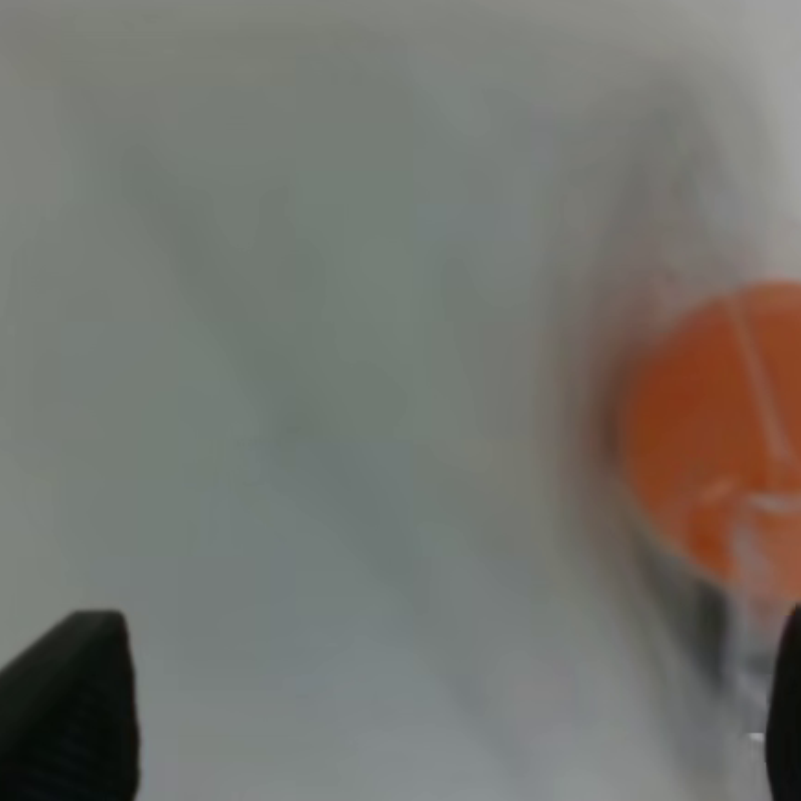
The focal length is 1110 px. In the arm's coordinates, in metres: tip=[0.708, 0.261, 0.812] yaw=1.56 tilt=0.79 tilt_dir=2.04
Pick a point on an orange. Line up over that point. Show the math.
Orange: at (789, 428)
Spot straight below the gripper: (169, 594)
Gap right in the picture ≈ 0.127 m
Gap up in the picture ≈ 0.019 m
Picture right, in the arm's axes = (cos(yaw), sin(yaw)) = (cos(1.56), sin(1.56)) = (0.011, 1.000)
Picture up, in the arm's axes = (-sin(yaw), cos(yaw)) = (-1.000, 0.011)
Move = gap right × picture right + gap up × picture up = 0.127 × (0.011, 1.000) + 0.019 × (-1.000, 0.011) = (-0.018, 0.127) m
New position = tip + move = (0.708, 0.261) + (-0.018, 0.127) = (0.690, 0.388) m
Distance to move = √((-0.018)² + 0.127²) = 0.128 m
Lined up to begin with (within 0.02 m)? 0.128 ≥ 0.02, so no
